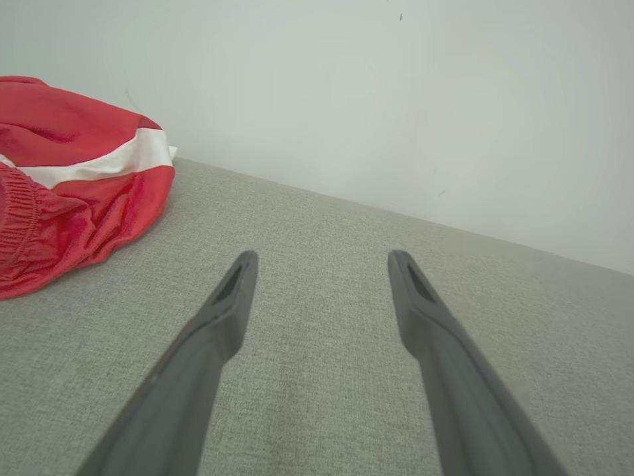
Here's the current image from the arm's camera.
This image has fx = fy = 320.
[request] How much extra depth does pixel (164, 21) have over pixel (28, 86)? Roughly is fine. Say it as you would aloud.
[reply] Ten inches
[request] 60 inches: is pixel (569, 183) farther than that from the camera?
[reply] No
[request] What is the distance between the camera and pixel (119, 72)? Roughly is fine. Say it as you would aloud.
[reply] Twenty-one inches
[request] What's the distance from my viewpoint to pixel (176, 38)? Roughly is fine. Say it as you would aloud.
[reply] Twenty inches
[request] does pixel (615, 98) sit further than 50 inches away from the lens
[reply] No
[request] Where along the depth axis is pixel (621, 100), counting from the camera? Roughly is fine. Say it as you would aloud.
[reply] Twenty-one inches
